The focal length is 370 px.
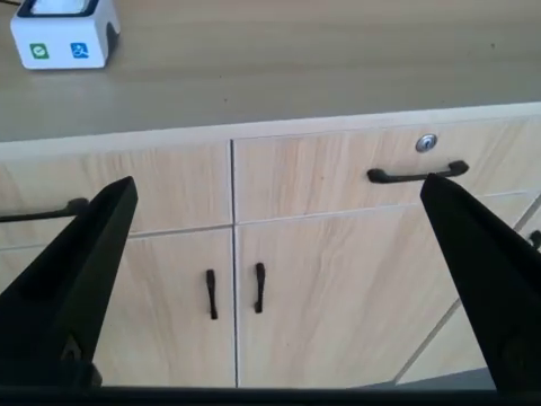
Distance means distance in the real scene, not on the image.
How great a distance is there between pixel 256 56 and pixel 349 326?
0.66m

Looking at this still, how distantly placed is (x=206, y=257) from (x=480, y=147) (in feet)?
1.35

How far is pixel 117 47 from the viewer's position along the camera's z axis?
47.7 cm

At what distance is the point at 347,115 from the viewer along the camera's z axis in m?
0.41

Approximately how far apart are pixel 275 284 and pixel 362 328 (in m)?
0.37

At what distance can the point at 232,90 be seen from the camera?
42.9 cm

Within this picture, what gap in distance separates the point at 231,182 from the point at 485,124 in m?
0.33

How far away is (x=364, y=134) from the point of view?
0.44 metres

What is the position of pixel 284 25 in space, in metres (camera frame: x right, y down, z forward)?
(0.021, -0.262, 0.549)

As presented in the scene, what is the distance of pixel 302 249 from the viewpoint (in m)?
0.59

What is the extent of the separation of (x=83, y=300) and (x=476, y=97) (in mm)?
504

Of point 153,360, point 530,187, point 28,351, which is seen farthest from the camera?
point 153,360

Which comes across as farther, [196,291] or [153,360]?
[153,360]

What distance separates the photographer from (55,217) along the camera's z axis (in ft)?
1.33

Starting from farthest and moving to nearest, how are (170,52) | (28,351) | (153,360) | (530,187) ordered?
(153,360) > (530,187) > (170,52) > (28,351)

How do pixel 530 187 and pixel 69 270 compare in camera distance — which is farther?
pixel 530 187

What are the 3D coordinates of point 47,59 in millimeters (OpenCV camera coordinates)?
(-259, -167, 420)

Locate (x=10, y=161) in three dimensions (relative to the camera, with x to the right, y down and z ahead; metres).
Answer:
(-0.254, -0.040, 0.352)

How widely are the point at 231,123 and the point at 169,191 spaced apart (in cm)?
11.2

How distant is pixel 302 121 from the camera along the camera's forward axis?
0.40 metres

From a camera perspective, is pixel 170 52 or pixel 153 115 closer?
pixel 153 115

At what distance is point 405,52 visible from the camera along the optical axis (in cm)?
52.2

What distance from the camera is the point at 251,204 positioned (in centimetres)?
48.2
